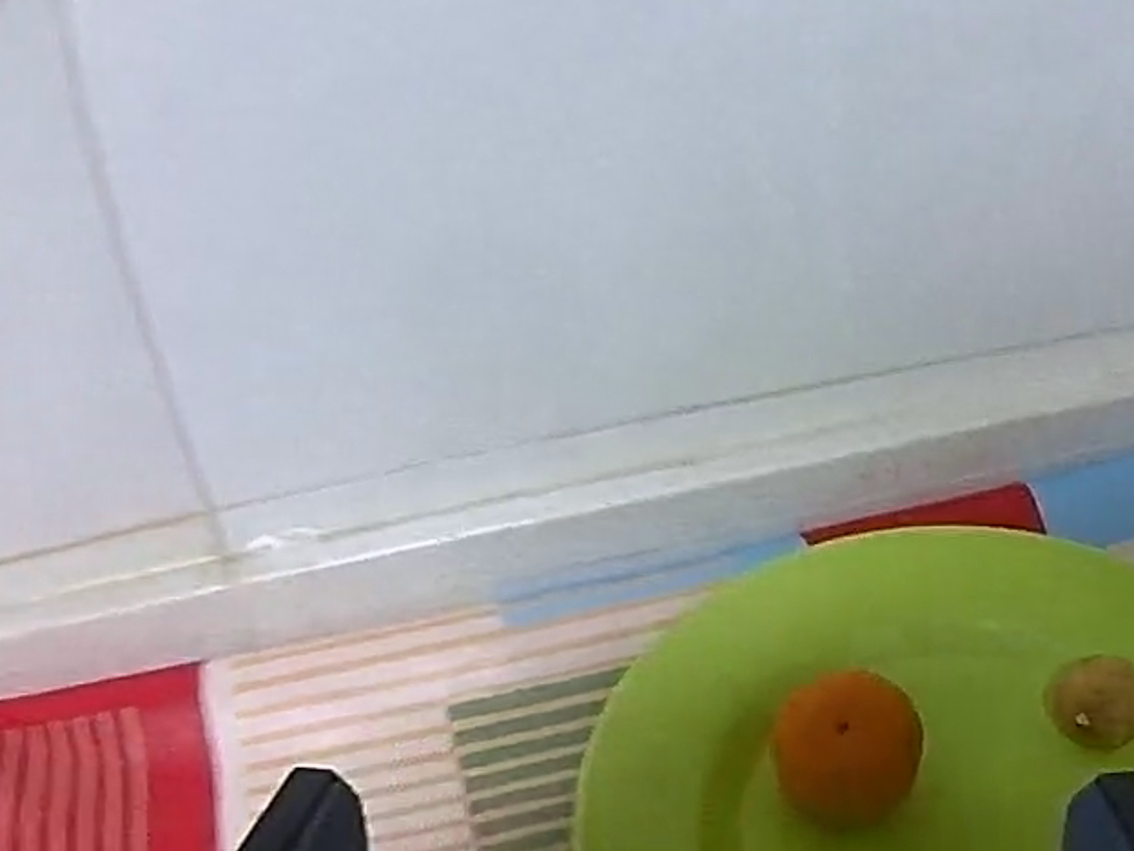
Between the brownish fruit at (x=1094, y=699) and the bright orange at (x=842, y=739), what's the distance (cm)? Tell me briefly.
Just about 7.8cm.
Judging by the image, how wide do you think the bright orange at (x=842, y=739) is (cm)? Tell me briefly.
About 4.0cm across.
Distance of the bright orange at (x=842, y=739) from the lens (cm)? Tell me briefly.
That's 28.4cm.
